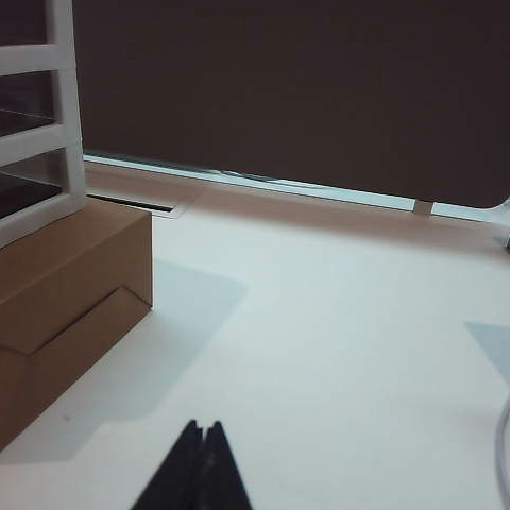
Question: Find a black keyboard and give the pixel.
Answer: I'd need a view that shows the black keyboard, and this one doesn't.

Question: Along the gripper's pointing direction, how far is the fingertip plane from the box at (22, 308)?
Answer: 148 millimetres.

